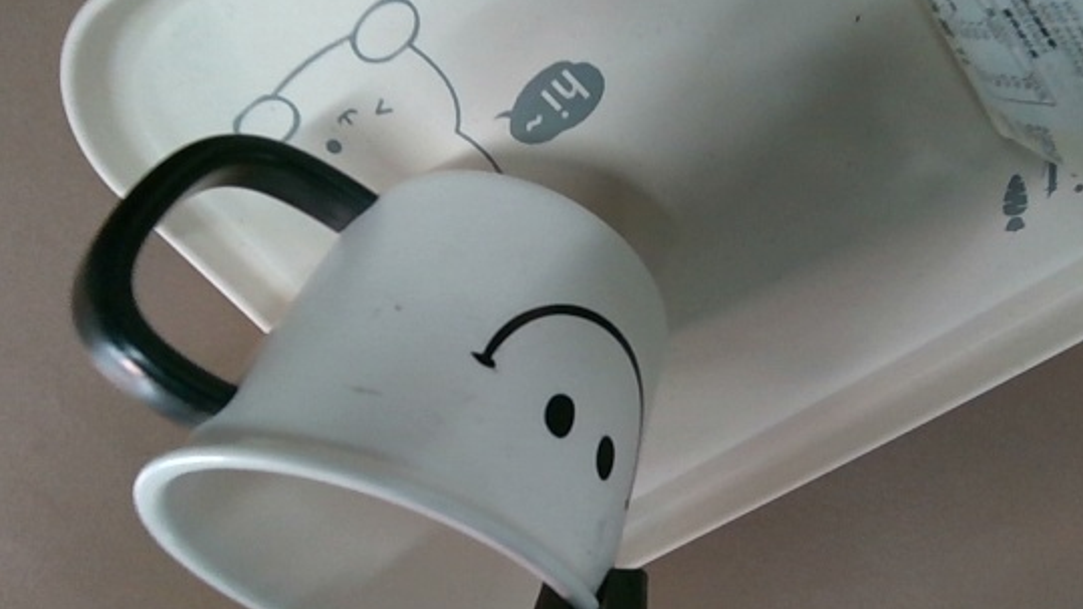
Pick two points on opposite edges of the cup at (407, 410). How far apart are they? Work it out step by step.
Physical size ≈ 9.9 cm
Opposite edges: (83, 336), (635, 463)
Size in pixels = √((635 − 83)² + (463 − 336)²) = 566 px
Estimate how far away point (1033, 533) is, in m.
0.28
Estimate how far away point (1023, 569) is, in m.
0.28
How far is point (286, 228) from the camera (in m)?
0.21
